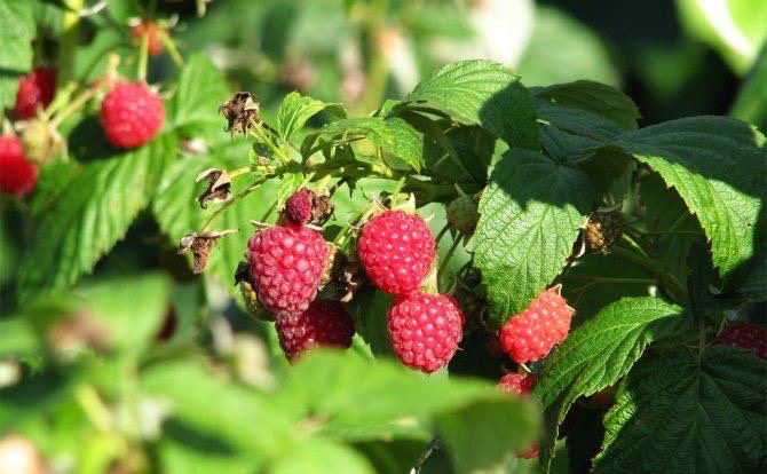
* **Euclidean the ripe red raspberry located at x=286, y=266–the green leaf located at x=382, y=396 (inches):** 6.2
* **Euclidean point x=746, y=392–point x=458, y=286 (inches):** 3.2
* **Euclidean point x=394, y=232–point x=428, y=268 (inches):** 1.0
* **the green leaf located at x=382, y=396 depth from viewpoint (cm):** 36.6
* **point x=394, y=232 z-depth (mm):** 524
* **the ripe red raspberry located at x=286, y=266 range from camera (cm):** 52.1
